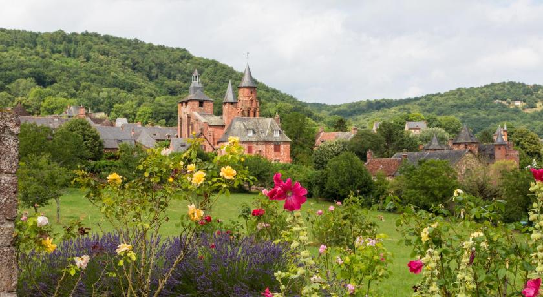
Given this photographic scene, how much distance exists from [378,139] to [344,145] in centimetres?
784

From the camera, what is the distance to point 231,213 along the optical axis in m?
35.3

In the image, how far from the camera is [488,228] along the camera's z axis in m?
5.10

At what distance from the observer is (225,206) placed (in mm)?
39469

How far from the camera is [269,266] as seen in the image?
657 cm

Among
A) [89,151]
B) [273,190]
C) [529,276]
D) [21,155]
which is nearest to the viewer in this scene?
[529,276]

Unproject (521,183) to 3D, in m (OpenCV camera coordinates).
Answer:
(17.53, 2.47, 36.09)

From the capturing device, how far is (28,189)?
24875 mm

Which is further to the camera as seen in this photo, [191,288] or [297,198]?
[191,288]

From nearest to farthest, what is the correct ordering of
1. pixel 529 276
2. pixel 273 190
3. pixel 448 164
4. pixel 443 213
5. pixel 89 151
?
pixel 529 276 → pixel 273 190 → pixel 443 213 → pixel 448 164 → pixel 89 151

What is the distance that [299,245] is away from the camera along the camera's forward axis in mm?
3748

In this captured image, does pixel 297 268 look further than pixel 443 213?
No

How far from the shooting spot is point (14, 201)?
4.23 m

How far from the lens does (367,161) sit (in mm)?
64500

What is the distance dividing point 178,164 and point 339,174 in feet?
138

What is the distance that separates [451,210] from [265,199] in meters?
31.6

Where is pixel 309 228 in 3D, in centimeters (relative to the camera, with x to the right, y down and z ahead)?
(140, 296, 1908)

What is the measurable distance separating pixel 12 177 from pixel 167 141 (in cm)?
7438

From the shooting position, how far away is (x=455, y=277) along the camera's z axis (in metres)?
4.79

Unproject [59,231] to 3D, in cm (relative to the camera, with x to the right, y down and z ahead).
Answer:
(-858, 336, 2078)

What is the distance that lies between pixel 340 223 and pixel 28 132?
39.9 metres

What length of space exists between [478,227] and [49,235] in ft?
15.3

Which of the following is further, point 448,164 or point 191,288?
point 448,164
